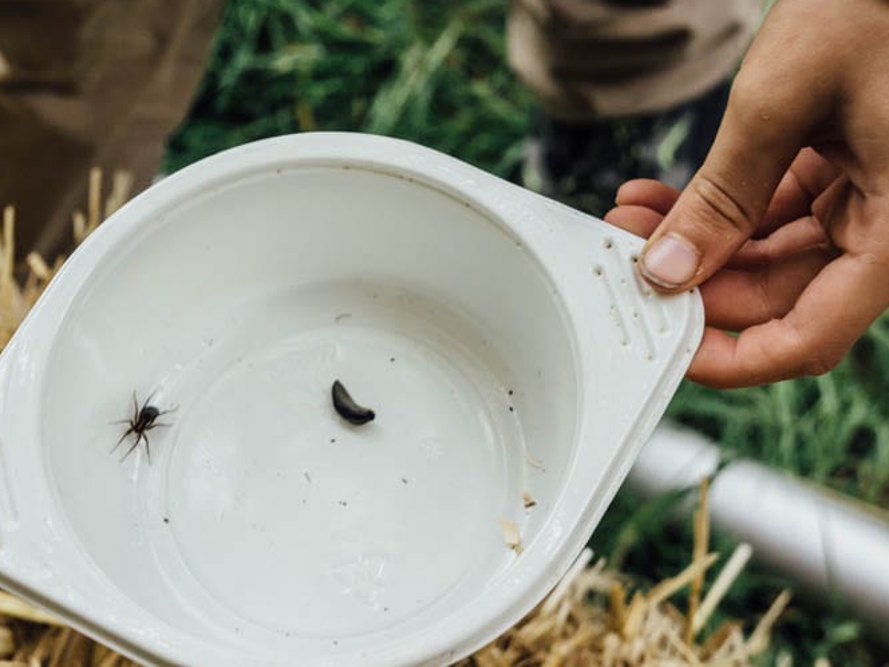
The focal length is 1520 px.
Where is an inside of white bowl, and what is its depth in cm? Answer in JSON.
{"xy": [272, 414], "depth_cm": 36.9}
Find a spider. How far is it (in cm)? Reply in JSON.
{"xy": [139, 425], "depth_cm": 35.8}
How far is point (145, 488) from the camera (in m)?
0.356
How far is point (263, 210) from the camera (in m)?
0.368
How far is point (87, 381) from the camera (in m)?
0.345
